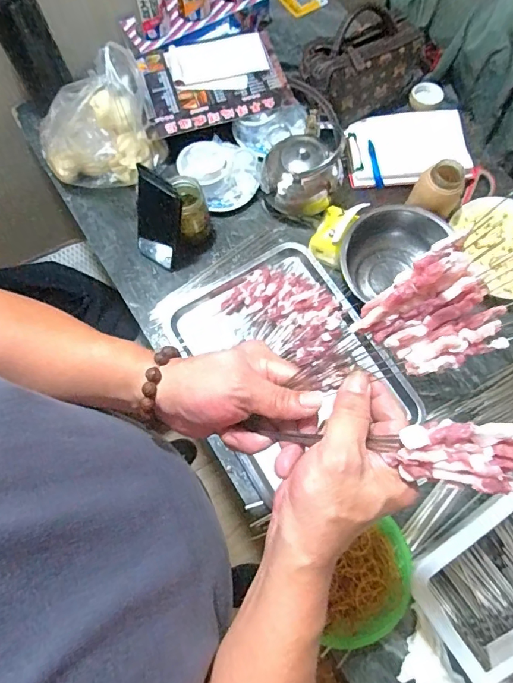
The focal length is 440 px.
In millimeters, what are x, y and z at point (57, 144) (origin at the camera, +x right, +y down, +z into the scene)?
(-323, -318, 722)

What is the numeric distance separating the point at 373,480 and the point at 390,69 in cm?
75.8

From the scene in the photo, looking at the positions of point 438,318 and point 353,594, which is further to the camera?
point 353,594

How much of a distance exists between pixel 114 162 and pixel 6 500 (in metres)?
0.67

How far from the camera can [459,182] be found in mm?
701

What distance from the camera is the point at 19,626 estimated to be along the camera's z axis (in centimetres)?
18.9

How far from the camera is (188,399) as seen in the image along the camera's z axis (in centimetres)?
34.2

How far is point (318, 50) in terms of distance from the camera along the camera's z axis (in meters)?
0.77

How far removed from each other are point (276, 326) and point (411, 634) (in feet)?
1.53

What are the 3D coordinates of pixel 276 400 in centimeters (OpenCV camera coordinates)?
(1.5, 4.6, 34.3)

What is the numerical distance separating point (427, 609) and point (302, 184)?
2.019 ft

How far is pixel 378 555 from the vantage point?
605mm

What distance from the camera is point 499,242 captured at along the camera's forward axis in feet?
2.47

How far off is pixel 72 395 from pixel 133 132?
0.60 meters

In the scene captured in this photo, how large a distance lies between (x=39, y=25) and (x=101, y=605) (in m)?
0.85

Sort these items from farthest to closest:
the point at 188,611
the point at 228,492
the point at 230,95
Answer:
the point at 230,95 → the point at 228,492 → the point at 188,611

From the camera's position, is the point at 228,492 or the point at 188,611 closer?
the point at 188,611

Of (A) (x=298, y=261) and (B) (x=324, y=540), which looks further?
(A) (x=298, y=261)

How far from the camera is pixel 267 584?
0.30 meters

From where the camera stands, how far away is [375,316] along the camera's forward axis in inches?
12.14

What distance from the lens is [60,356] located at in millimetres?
353

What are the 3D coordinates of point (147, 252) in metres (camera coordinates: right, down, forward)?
(-0.194, -0.157, 0.787)

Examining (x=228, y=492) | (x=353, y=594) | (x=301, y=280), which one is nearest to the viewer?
(x=353, y=594)
